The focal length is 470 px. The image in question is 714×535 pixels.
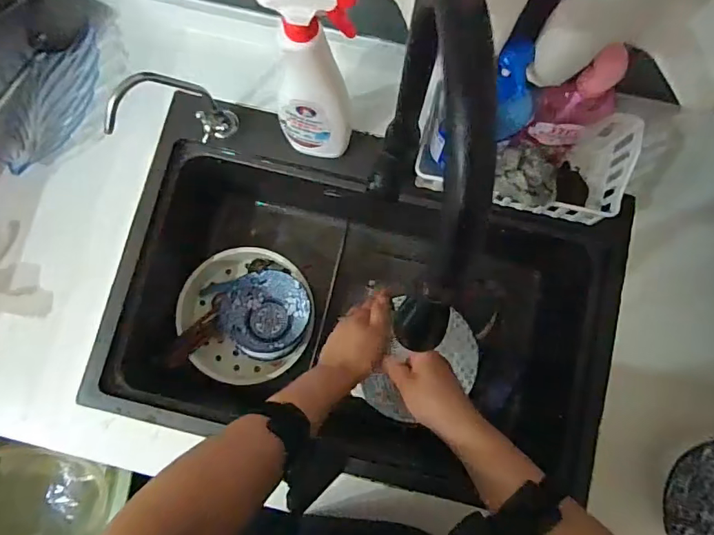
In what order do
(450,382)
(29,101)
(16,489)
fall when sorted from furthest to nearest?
(16,489)
(29,101)
(450,382)

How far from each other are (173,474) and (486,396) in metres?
0.592

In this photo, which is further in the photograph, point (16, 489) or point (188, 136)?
point (16, 489)

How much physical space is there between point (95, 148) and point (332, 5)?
463 millimetres

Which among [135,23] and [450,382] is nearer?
[450,382]

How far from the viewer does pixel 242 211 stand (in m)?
0.831

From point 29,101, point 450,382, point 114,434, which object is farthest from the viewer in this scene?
point 29,101

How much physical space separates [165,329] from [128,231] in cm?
16.5

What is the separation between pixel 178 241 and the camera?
734 mm

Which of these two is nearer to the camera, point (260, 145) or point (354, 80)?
point (354, 80)

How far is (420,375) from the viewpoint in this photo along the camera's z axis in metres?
0.484

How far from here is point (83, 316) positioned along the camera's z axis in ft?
2.146

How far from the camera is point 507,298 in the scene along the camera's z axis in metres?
0.804

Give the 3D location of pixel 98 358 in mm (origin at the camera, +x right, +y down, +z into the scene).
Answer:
(-356, 125, 644)

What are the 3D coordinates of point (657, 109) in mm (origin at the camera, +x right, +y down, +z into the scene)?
(411, -215, 639)

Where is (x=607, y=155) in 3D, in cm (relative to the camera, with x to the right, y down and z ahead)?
(34.1, -15.3, 63.7)

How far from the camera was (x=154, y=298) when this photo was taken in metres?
0.712

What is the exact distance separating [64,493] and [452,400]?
30.68 inches

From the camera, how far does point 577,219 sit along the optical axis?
0.645 m

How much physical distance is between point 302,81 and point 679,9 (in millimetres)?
346

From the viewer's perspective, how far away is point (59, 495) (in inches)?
33.05

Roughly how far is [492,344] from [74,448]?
65.4 centimetres

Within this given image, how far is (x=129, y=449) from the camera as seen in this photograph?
61.5 cm
